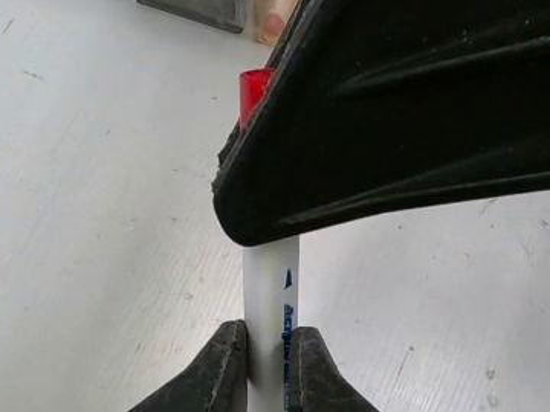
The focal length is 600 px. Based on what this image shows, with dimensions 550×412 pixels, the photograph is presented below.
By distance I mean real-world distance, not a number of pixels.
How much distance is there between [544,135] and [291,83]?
0.147ft

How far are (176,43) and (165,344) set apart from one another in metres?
0.191

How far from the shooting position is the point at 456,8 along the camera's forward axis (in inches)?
3.79

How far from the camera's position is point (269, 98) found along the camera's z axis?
0.345 feet

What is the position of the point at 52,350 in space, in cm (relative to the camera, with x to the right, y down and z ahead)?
(-12.5, 8.1, 33.4)

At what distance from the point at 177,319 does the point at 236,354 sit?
232 mm

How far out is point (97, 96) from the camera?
0.384m

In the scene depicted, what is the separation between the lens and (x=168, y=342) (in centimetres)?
33.7

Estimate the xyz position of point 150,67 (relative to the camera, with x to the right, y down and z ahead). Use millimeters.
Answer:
(-78, -86, 391)

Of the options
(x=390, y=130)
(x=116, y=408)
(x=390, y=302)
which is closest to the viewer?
(x=390, y=130)

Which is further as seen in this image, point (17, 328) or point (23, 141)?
point (23, 141)

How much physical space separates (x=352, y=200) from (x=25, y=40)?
346 mm

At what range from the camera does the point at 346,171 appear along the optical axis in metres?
0.110

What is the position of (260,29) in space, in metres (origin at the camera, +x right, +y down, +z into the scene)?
(-0.009, -0.108, 0.386)

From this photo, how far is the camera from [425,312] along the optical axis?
0.347 m

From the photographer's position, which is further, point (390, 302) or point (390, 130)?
point (390, 302)

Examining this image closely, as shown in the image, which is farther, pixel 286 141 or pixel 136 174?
pixel 136 174

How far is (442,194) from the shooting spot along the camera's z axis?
0.357 feet

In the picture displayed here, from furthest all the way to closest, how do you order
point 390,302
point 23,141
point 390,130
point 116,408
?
point 23,141, point 390,302, point 116,408, point 390,130

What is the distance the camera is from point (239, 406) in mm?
109

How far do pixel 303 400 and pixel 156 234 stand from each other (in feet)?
0.905

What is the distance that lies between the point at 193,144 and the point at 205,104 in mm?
28

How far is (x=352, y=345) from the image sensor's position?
1.113ft
